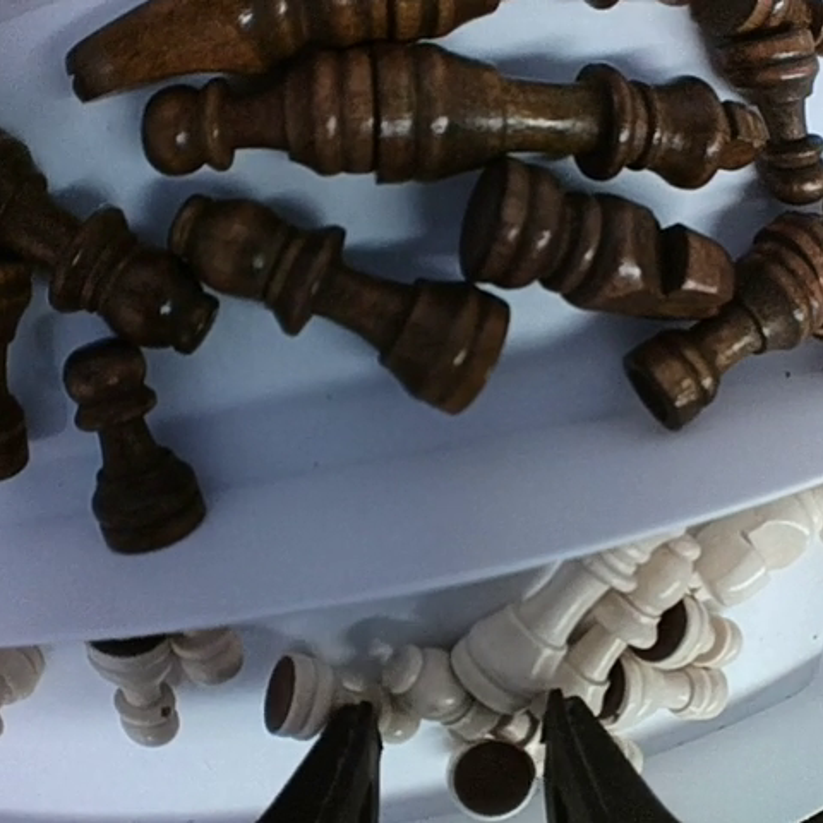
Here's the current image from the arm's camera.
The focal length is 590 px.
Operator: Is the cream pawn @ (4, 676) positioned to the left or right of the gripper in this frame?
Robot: left
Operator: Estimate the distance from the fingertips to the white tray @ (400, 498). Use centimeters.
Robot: 4.6 centimeters
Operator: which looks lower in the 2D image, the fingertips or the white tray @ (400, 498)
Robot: the fingertips
